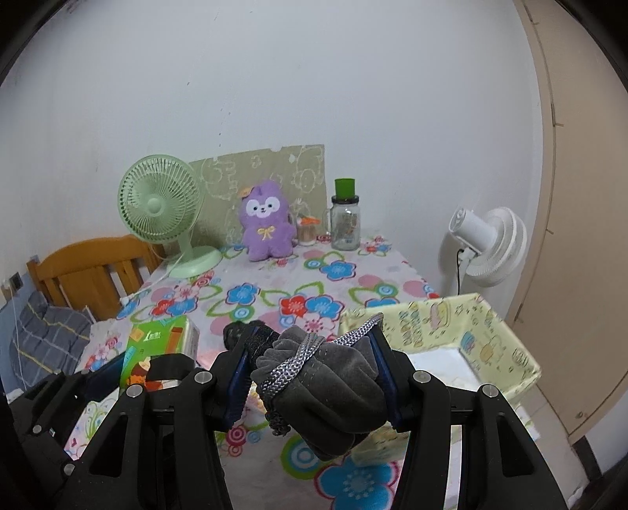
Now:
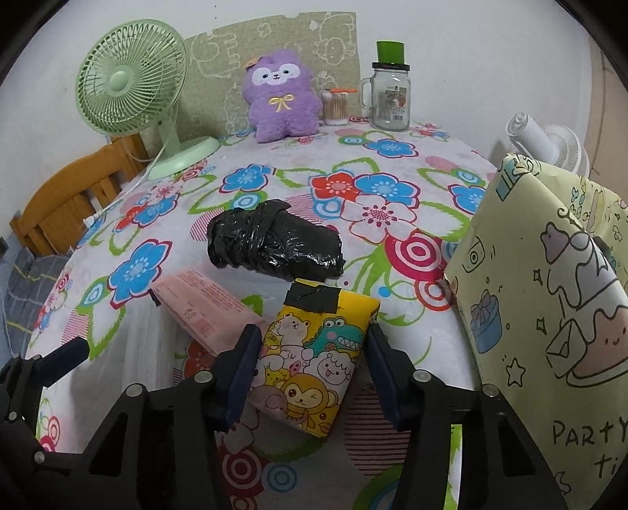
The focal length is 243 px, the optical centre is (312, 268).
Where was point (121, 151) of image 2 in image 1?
[144, 244]
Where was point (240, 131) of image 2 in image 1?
[236, 244]
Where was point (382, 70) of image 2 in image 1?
[337, 205]
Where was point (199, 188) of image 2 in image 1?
[211, 296]
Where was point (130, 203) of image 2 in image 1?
[158, 295]
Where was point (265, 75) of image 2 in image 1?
[255, 208]
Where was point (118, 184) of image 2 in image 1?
[137, 267]
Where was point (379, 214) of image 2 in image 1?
[314, 325]
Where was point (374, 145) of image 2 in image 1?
[327, 268]
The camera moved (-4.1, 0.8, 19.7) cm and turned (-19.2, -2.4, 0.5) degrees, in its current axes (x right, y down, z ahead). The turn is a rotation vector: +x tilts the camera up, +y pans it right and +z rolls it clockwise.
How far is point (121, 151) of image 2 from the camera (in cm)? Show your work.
Match in image 1: (144, 244)
Lens distortion: too large to triangulate
Depth ≈ 42.0 cm
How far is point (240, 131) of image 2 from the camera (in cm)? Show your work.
Match in image 1: (236, 244)
Lens distortion: too large to triangulate
Depth ≈ 50.0 cm
